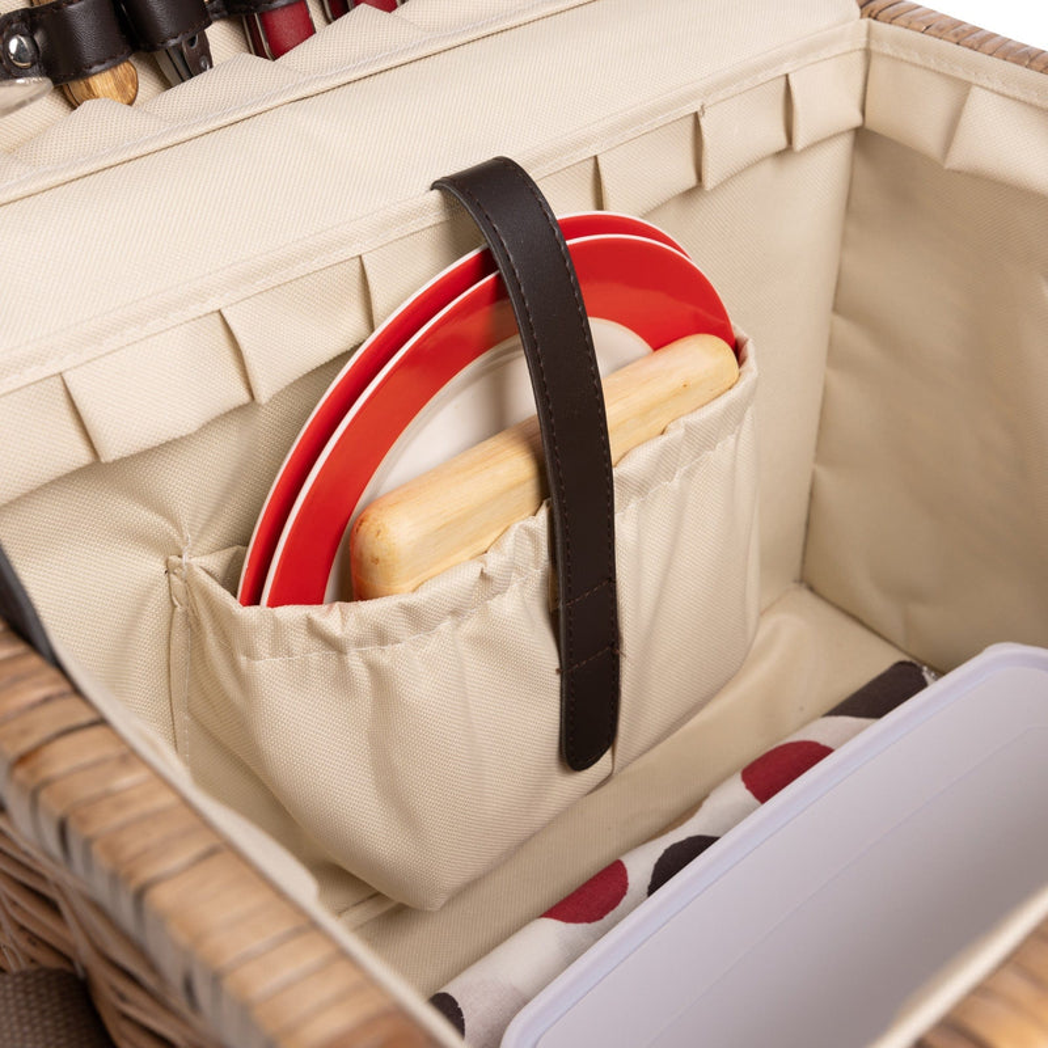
Question: i need the depth for the fabric storage pocket located at (472, 671)
(in millimeters) Reply in plain English.
Answer: About 614 millimetres.

Question: I want to know how far the stacked plate located at (453, 389) is from the fabric storage pocket located at (472, 671). (in millimeters) Reply in plain English.
Answer: About 97 millimetres.

Question: The red plate located at (453, 346) — real length, in millimeters? Reply in plain English.
Answer: Probably 176 millimetres.

Question: Can you estimate how long the stacked plate located at (453, 389) is, in millimeters? Reply in plain English.
Answer: 183 millimetres.

